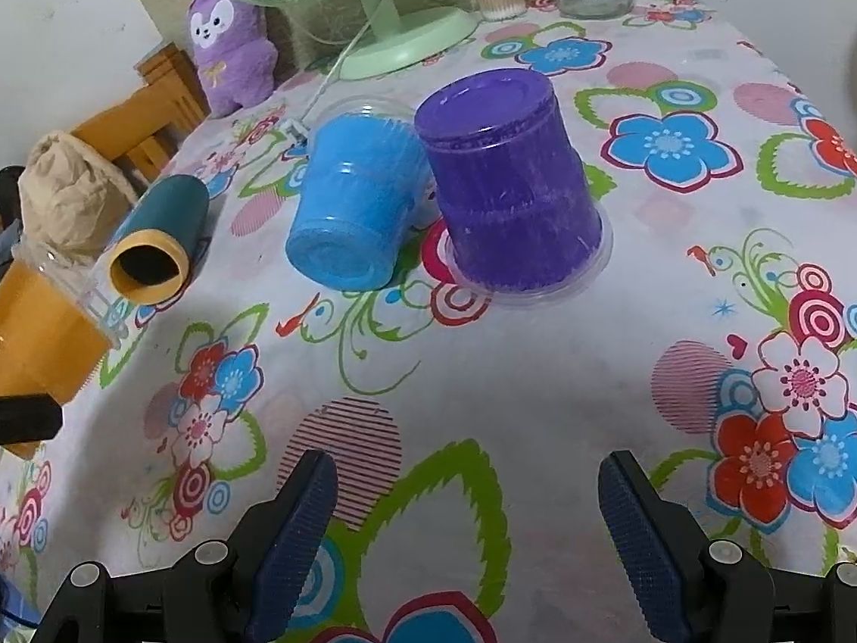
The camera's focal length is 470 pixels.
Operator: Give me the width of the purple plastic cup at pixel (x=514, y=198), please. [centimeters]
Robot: 5.8 centimeters
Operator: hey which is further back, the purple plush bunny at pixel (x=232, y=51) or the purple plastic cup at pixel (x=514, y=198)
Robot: the purple plush bunny
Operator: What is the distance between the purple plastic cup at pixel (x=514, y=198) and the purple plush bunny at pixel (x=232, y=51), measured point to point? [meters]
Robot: 0.560 meters
